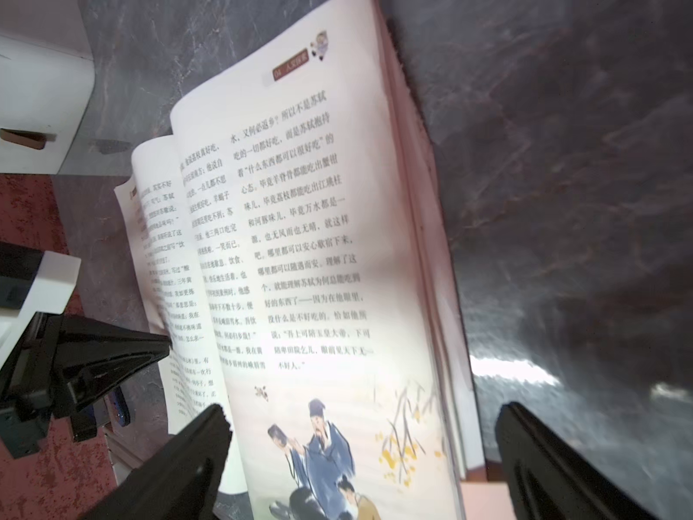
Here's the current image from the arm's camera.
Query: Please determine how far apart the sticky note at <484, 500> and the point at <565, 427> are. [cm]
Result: Around 5cm
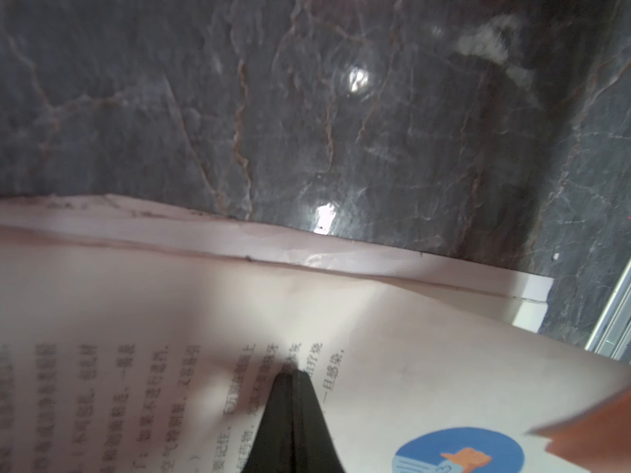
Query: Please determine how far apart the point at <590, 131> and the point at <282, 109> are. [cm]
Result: Around 14cm
